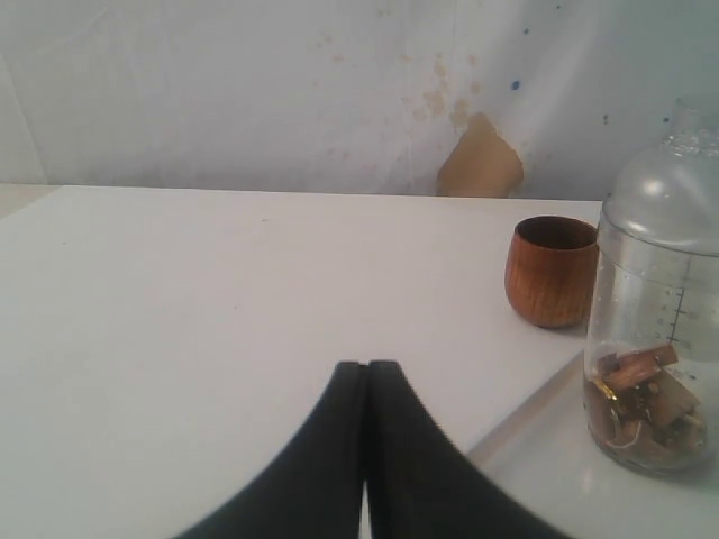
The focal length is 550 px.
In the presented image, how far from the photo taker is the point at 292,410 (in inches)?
14.94

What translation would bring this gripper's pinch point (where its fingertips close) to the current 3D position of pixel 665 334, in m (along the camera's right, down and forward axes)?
(0.154, 0.013, 0.163)

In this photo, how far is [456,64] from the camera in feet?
2.209

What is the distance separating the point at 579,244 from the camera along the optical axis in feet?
1.508

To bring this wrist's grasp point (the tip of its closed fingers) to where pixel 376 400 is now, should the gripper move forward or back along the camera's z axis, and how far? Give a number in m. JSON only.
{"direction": "back", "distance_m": 0.023}

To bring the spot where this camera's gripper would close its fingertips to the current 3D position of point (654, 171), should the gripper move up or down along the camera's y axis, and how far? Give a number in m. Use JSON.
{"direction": "up", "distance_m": 0.067}

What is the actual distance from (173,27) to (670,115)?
0.610m

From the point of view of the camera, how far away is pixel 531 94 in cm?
68.4

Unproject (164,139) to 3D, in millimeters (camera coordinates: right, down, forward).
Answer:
(-261, -142, 748)

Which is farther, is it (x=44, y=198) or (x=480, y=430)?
(x=44, y=198)

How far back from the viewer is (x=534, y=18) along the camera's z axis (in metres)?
0.642

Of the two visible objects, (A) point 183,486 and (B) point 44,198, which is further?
(B) point 44,198

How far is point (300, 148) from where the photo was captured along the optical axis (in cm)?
74.0

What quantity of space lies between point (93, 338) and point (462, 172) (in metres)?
0.487

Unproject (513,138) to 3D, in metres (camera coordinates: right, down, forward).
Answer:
(0.199, -0.137, 0.713)

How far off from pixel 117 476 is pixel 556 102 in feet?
2.004

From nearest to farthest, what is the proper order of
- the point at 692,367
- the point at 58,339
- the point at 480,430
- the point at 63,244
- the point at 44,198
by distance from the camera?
1. the point at 692,367
2. the point at 480,430
3. the point at 58,339
4. the point at 63,244
5. the point at 44,198

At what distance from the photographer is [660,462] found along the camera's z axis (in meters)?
0.315

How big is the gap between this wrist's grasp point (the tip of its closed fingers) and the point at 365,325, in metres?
0.349

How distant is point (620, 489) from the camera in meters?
0.317

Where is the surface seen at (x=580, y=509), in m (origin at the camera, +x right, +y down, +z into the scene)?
(0.122, 0.145, 0.307)

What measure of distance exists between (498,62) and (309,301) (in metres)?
0.383

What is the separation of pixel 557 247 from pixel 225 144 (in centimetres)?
46.3

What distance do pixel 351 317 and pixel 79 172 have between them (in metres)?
0.520

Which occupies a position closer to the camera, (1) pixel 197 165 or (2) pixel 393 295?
(2) pixel 393 295

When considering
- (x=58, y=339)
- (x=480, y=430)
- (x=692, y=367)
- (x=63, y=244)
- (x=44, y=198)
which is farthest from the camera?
(x=44, y=198)

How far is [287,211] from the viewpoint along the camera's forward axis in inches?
27.24
